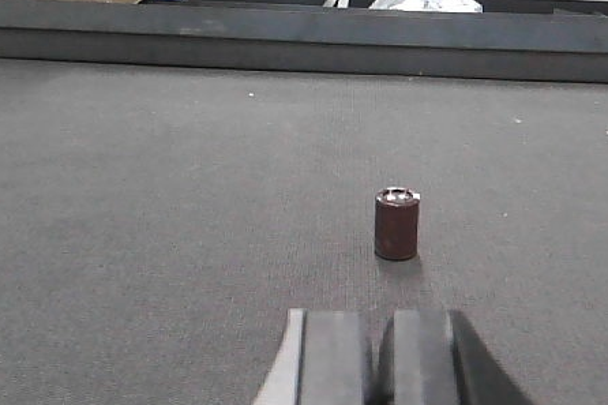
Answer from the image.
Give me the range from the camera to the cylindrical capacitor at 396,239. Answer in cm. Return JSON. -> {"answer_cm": 44.3}
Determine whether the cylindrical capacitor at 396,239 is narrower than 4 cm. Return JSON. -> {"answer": true}
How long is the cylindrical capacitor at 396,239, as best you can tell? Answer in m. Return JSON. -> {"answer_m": 0.048}
